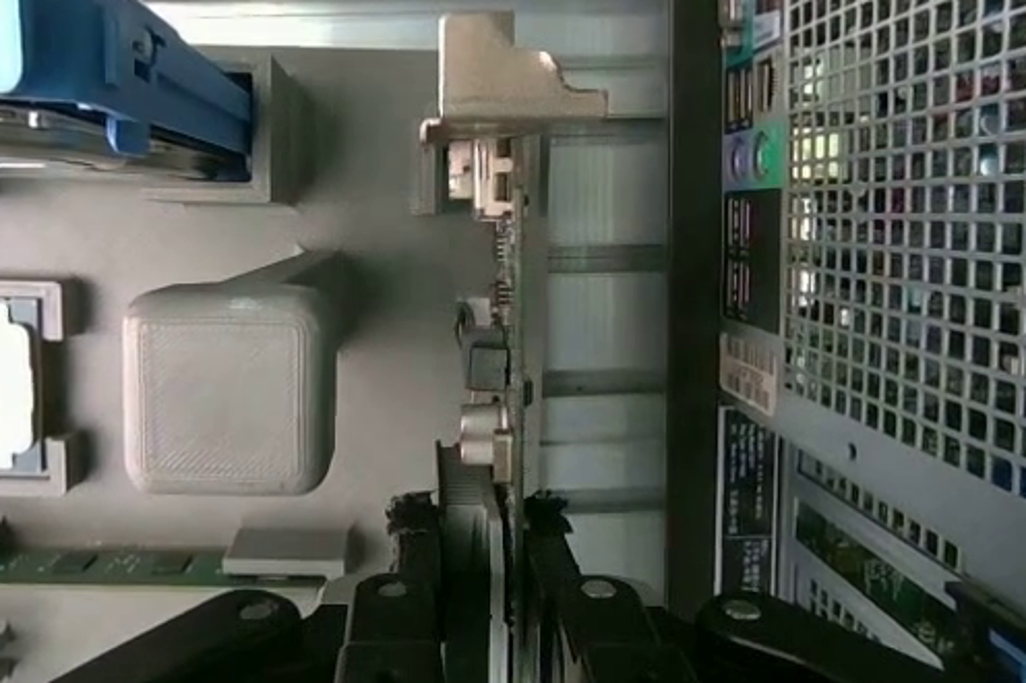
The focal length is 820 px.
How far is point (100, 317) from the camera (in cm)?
25.1
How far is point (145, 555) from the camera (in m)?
0.252
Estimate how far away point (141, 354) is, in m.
0.112
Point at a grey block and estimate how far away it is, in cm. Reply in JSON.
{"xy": [259, 551], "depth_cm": 24.3}
